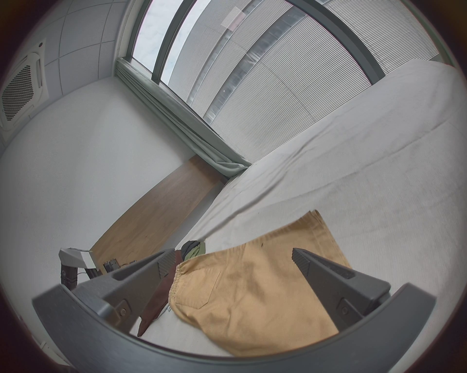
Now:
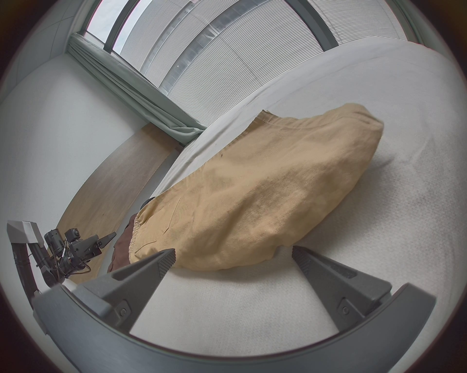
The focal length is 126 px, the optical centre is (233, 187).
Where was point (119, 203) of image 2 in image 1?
[162, 228]
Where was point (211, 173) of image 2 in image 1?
[249, 266]
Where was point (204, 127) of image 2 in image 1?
[249, 164]
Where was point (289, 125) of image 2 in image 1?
hidden
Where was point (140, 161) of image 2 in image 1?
[186, 191]
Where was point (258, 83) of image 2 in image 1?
[304, 121]
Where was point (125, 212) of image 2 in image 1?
[167, 237]
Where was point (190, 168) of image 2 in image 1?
[231, 225]
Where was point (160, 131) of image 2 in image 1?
[206, 163]
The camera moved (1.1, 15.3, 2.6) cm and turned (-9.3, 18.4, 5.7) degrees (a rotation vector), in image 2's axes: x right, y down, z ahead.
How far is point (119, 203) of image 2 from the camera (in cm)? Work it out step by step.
In image 1: (162, 228)
Lens distortion: too large to triangulate
Depth ~ 69.4 cm
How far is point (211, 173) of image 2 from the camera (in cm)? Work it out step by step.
In image 1: (249, 266)
Lens distortion: too large to triangulate
Depth ~ 23.7 cm
